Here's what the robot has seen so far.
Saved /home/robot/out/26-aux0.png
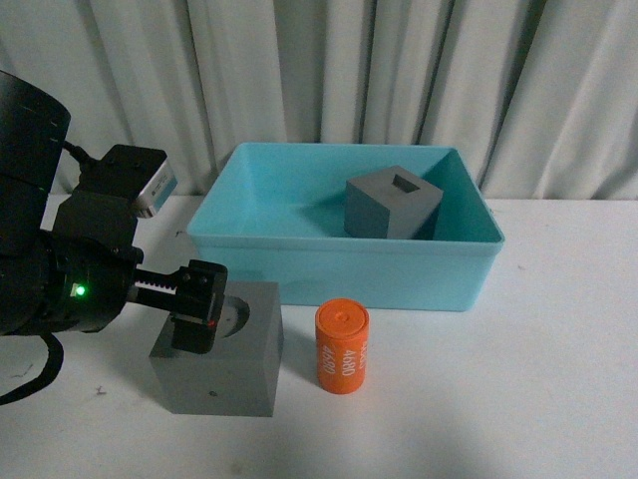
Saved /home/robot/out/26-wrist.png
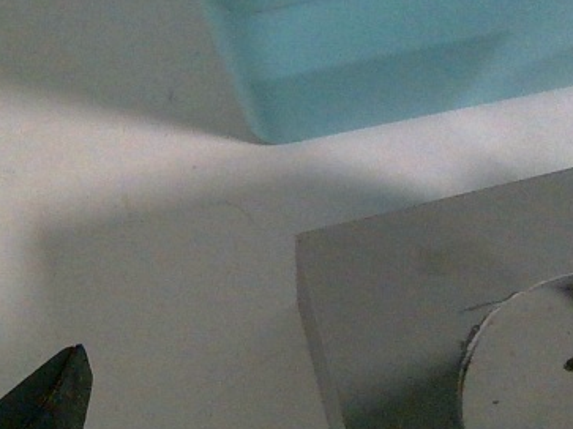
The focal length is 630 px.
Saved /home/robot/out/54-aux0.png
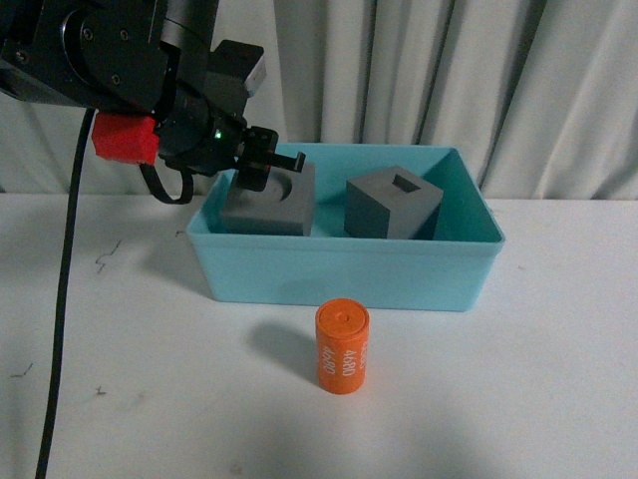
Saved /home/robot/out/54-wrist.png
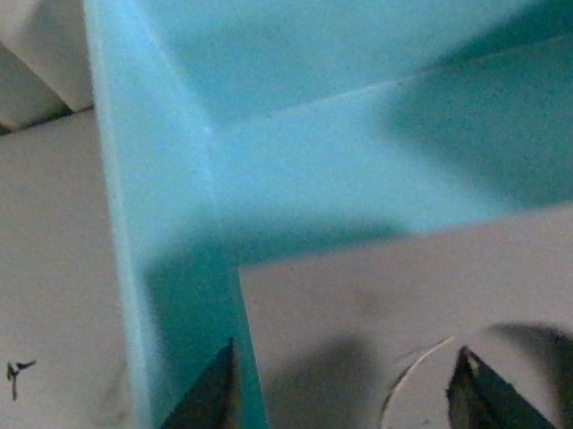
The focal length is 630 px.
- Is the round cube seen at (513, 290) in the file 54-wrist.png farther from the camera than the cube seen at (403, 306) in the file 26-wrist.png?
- yep
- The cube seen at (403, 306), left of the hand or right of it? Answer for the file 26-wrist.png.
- right
